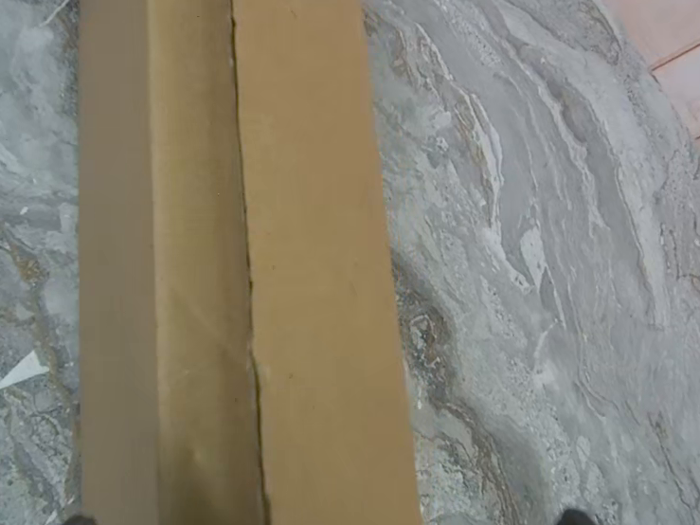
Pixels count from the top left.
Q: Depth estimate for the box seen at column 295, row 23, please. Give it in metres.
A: About 0.139 m.
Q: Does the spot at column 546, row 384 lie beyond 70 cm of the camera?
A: No.
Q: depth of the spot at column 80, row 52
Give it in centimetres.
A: About 26.5 cm.
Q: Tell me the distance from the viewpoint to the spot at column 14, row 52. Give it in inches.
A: About 10.7 in.
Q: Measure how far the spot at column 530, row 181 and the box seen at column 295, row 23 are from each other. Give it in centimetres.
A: About 30.9 cm.
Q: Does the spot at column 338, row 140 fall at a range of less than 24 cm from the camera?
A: Yes.
